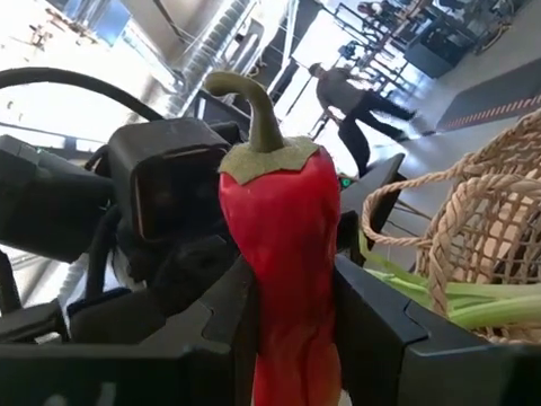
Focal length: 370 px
Looking at the surface at (x=107, y=68) and the surface at (x=211, y=27), the one further back is the surface at (x=211, y=27).
Looking at the surface at (x=247, y=61) and the surface at (x=480, y=234), the one further back is the surface at (x=247, y=61).
Looking at the surface at (x=475, y=76) and the surface at (x=360, y=65), the one further back is the surface at (x=360, y=65).
The surface at (x=121, y=69) is at a depth of 3.51 m.
The actual distance between the surface at (x=211, y=27) and the surface at (x=475, y=76) is close to 3.06 m.
In the real scene, the surface at (x=247, y=61) and the surface at (x=121, y=69) are separated by 2.16 m, point to point.
